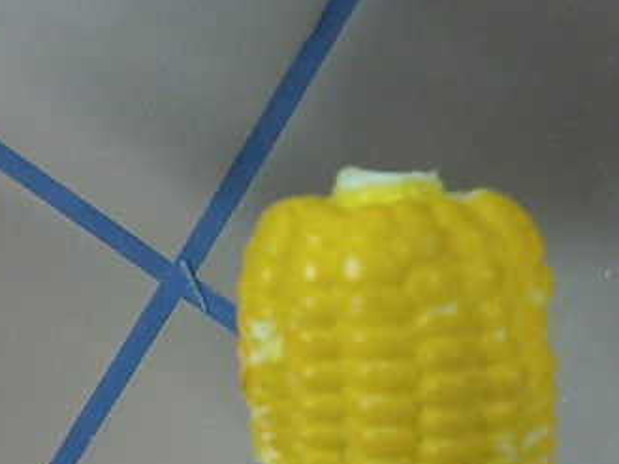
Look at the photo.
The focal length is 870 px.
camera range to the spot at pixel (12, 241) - 355 millimeters
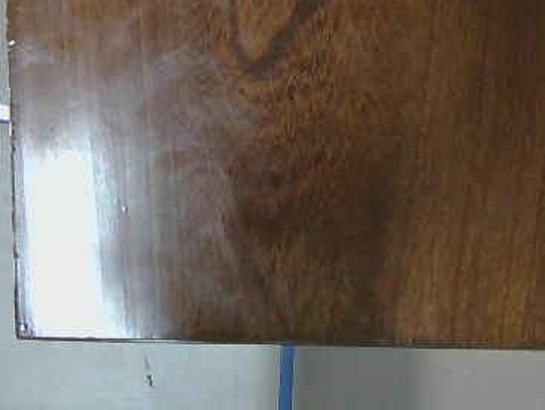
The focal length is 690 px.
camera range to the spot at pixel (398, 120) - 284 millimeters
